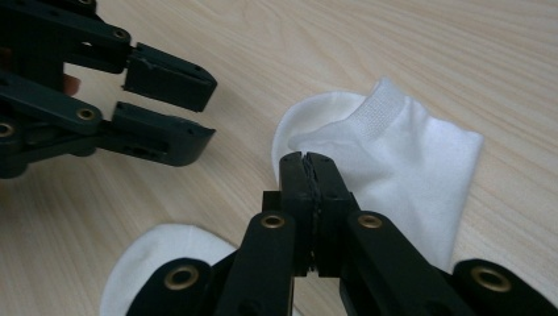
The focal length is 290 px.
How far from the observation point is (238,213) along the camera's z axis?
152 mm

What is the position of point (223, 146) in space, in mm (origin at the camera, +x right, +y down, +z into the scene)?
(-33, -7, 173)

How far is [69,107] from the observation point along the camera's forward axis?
9.6cm

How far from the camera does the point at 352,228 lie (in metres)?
0.067

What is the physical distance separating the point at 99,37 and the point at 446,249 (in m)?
0.175

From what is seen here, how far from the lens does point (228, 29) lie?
221 millimetres

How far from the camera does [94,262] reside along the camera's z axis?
15.2cm

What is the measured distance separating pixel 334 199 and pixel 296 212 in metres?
0.011

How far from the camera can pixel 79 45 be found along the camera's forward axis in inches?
4.85

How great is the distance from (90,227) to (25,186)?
6.1 centimetres

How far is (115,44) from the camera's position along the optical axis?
124 millimetres

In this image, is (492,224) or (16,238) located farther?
(16,238)

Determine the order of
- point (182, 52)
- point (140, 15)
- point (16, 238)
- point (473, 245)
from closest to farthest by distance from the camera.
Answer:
point (473, 245) < point (16, 238) < point (182, 52) < point (140, 15)

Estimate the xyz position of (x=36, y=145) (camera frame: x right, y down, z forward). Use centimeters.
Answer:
(-8.2, -0.4, 9.5)

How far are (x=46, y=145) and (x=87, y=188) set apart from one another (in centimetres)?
8.9

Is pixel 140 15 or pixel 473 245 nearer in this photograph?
pixel 473 245

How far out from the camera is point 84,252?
0.510ft
